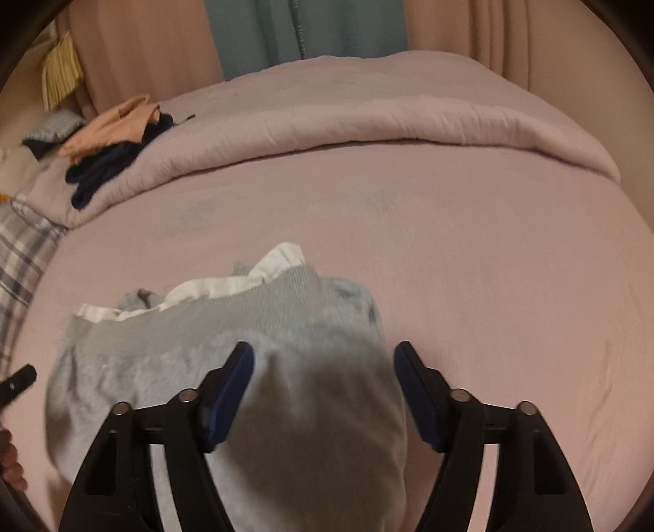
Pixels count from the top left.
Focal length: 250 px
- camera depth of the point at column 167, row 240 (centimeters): 30
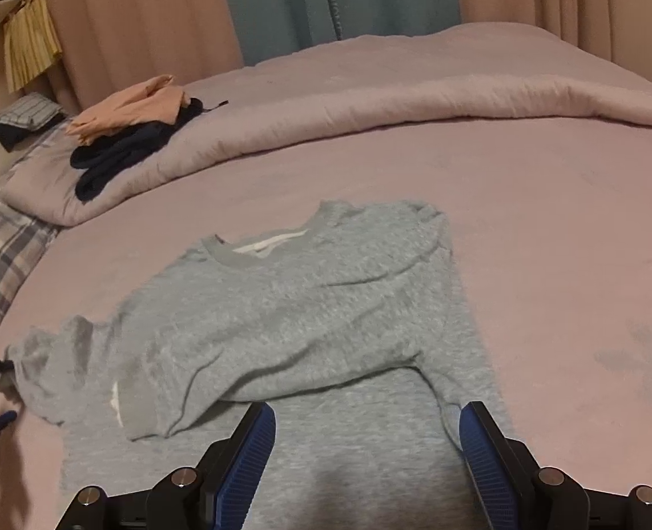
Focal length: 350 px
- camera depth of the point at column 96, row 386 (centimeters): 30
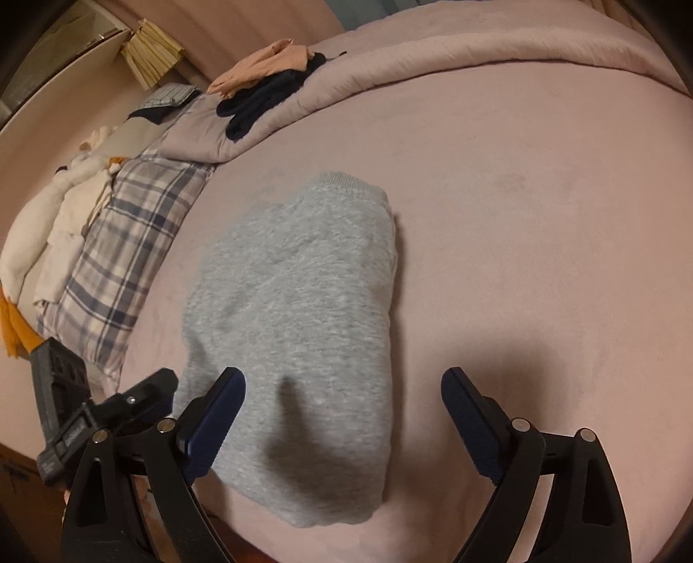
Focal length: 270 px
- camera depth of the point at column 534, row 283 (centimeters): 14
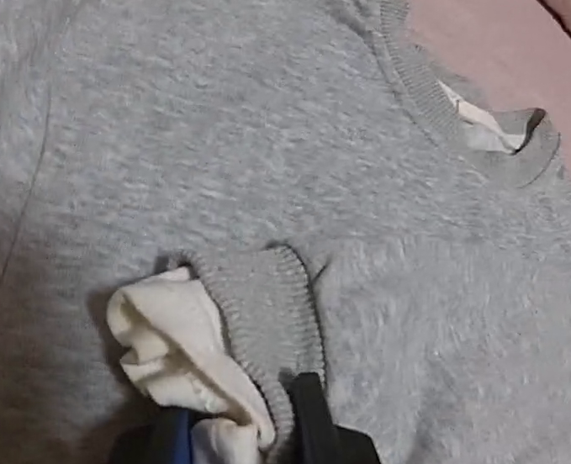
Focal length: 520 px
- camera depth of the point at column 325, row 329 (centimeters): 15
